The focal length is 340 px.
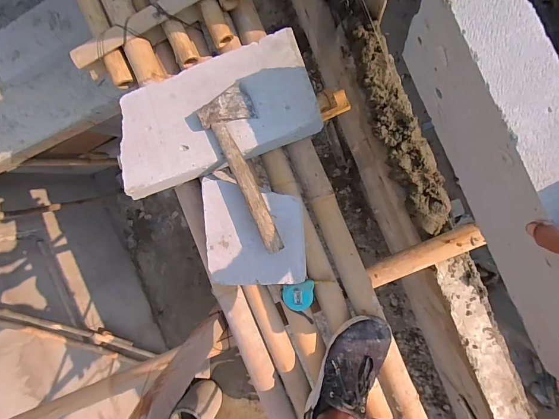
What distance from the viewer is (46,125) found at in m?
1.571

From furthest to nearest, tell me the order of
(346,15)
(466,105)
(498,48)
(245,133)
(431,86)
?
(346,15), (245,133), (431,86), (466,105), (498,48)

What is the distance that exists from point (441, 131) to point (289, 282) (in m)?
0.385

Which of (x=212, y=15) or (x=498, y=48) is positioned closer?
(x=498, y=48)

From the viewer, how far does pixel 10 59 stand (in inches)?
58.36

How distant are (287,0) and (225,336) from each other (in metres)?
1.305

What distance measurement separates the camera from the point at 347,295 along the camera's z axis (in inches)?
29.63

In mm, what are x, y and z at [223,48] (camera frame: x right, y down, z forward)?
(-123, -349, 724)

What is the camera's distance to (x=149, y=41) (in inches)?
28.51

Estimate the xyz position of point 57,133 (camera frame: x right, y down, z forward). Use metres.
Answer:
(-1.060, -0.364, 1.580)

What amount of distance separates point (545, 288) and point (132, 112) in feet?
2.486

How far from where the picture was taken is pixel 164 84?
674 millimetres

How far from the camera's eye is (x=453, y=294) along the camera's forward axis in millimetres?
830

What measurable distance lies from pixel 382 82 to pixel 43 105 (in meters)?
1.564

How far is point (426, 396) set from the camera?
144.4 cm

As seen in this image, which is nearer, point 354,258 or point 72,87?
point 354,258

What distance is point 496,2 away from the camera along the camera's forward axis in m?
0.369

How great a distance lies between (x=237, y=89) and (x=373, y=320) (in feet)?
1.795

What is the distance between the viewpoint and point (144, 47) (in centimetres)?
70.1

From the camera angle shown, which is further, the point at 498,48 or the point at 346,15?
the point at 346,15

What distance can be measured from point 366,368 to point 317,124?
1.650 ft

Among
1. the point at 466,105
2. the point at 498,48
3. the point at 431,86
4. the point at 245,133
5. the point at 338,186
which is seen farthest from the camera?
the point at 338,186

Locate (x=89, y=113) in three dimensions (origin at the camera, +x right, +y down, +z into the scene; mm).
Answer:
(-899, -457, 1573)
